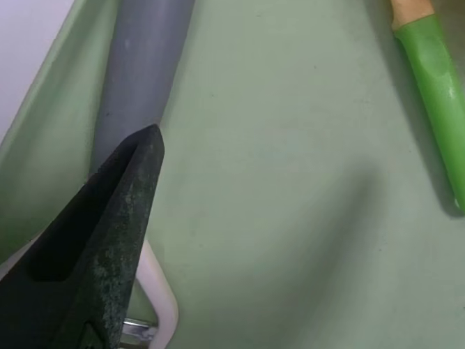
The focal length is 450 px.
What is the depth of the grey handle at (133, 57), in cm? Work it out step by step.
Actual size ≈ 2.2 cm
Edges: (109, 52), (175, 67)
Apparent size = √((175 − 109)² + (67 − 52)²) = 68 px
Distance from the camera = focal length × actual size / apparent size = 450 × 2.2 / 68 = 14.6 cm
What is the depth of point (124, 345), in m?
0.168
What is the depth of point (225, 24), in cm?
16.9
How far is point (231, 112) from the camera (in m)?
0.170
